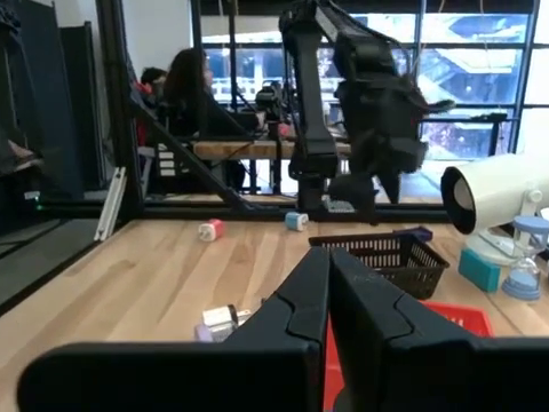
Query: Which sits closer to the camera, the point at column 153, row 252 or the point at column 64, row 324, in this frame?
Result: point at column 64, row 324
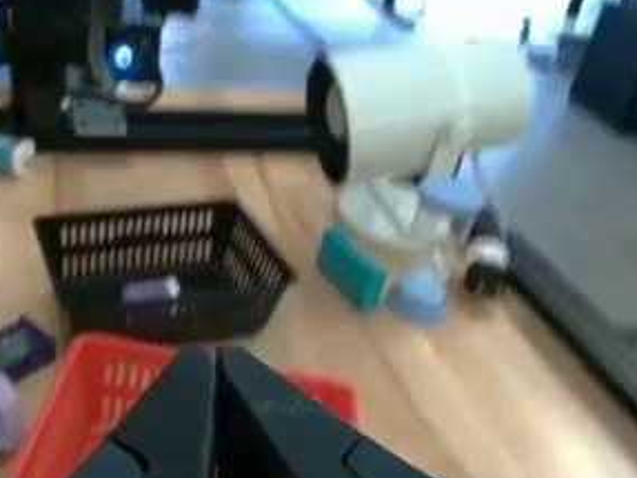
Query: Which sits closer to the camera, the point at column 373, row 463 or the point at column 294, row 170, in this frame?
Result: point at column 373, row 463
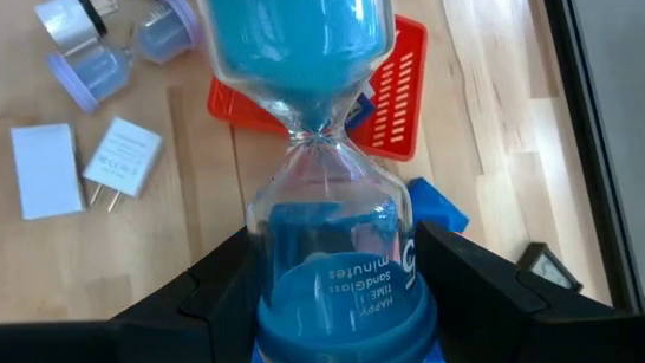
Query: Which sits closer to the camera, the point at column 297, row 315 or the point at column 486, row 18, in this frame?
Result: point at column 297, row 315
